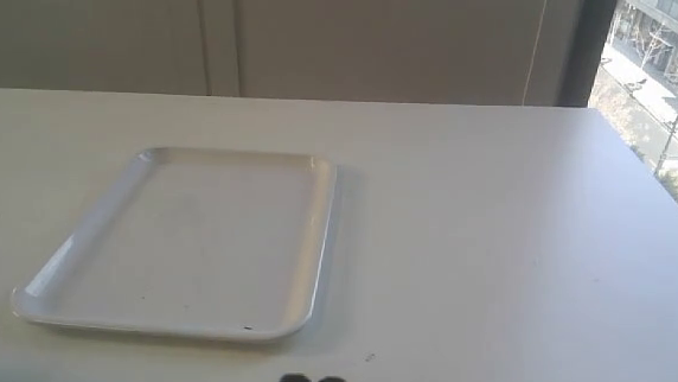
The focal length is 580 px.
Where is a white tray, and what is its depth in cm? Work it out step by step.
Location: (200, 246)
Opposite edges: (73, 231), (321, 252)
Apparent size = √((321 − 73)² + (252 − 231)²) = 249 px
Physical size ≈ 19.3 cm
Distance = focal length × physical size / apparent size = 580 × 19.3 / 249 = 45.0 cm
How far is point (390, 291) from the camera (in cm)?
39.0
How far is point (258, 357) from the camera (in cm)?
34.3
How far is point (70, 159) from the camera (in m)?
0.572
